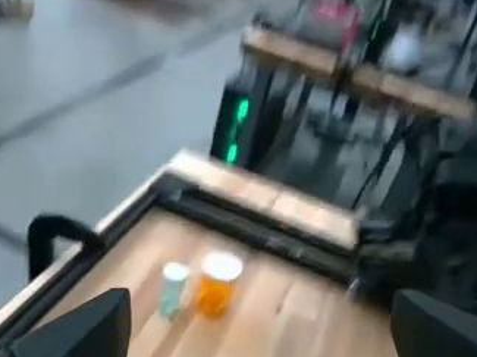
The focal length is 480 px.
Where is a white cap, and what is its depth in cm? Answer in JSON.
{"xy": [222, 265], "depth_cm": 55.3}
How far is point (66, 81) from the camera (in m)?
3.099
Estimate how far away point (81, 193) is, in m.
2.189
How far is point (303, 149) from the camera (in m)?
2.696
